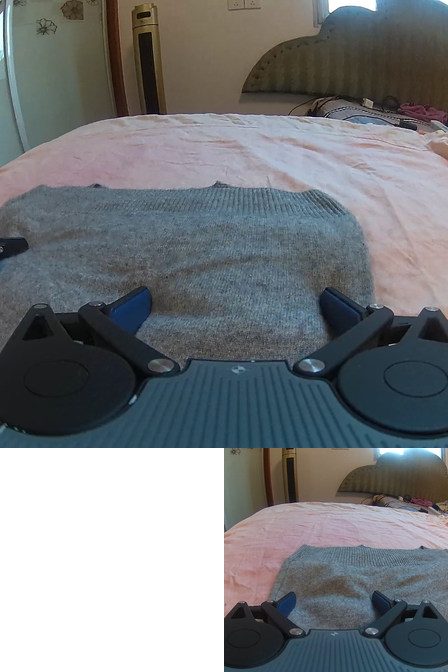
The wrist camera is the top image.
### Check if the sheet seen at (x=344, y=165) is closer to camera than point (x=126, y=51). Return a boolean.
true

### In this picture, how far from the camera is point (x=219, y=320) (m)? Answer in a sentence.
The camera sees point (x=219, y=320) at a depth of 0.124 m.

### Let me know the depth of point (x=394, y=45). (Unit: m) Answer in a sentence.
The distance between the lens and point (x=394, y=45) is 0.839 m.

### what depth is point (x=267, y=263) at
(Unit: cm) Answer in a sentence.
Seen from the camera, point (x=267, y=263) lies at a depth of 15.3 cm.

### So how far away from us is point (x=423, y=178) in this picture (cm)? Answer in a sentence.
Seen from the camera, point (x=423, y=178) lies at a depth of 26.5 cm.

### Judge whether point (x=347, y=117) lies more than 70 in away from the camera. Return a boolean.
false

